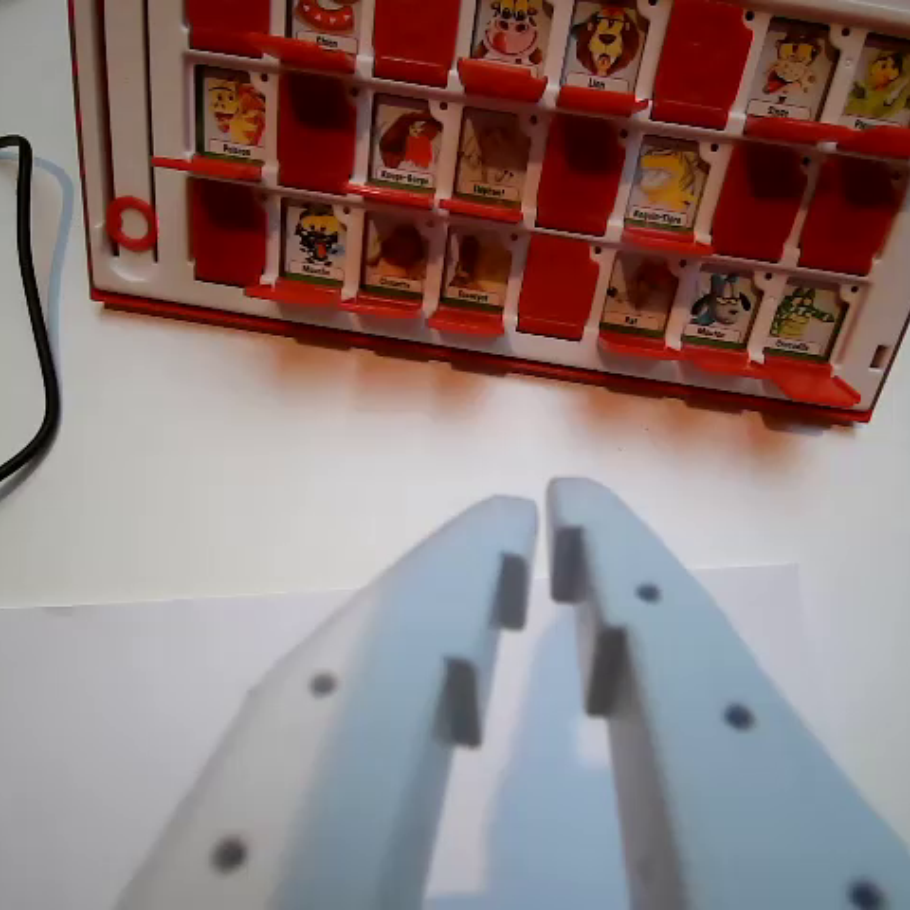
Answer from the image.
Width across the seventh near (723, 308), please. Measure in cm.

2.2 centimeters

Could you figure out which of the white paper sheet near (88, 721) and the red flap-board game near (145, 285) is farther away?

the red flap-board game

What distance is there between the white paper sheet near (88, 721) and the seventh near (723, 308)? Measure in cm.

25.9 centimeters

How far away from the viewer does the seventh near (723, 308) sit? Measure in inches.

9.7 inches

